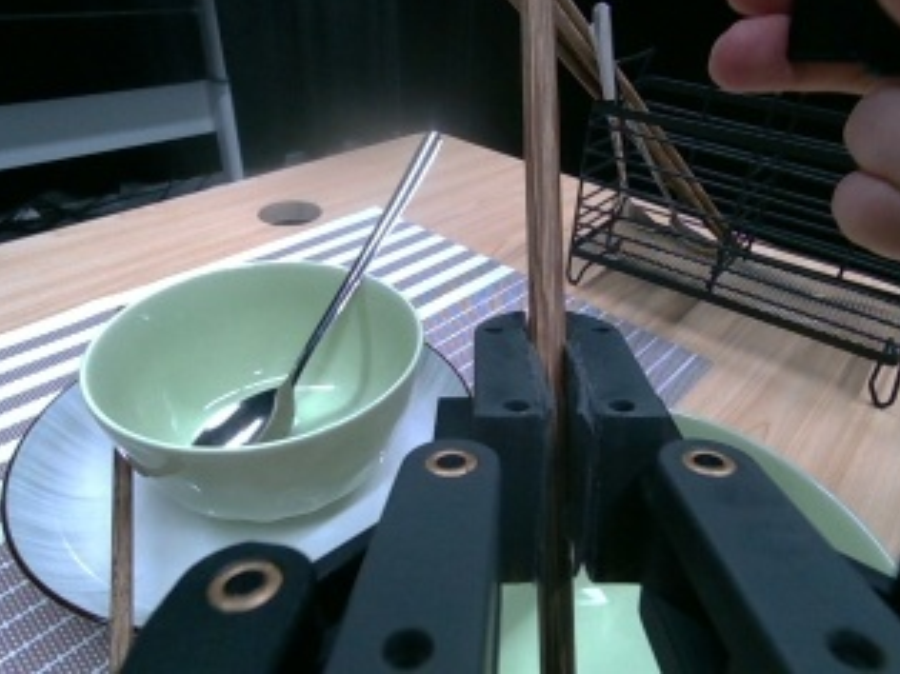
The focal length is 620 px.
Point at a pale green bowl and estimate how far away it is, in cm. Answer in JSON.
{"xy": [201, 344], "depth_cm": 26.9}
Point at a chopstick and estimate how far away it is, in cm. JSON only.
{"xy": [121, 518], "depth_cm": 20.6}
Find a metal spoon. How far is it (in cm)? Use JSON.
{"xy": [258, 421], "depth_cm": 24.7}
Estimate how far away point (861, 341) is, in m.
0.388
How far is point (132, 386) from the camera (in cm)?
23.8
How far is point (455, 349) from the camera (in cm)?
36.0
